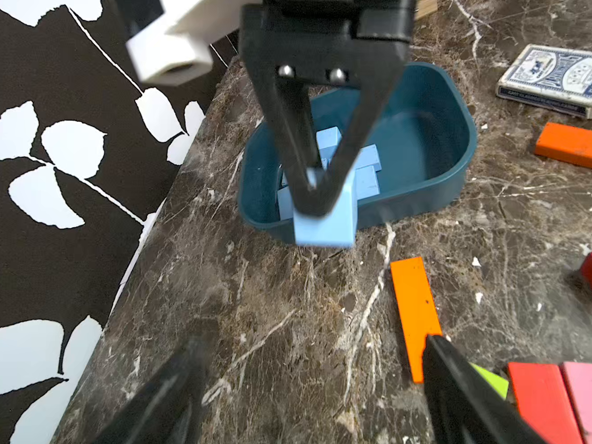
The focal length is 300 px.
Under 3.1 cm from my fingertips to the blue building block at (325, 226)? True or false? false
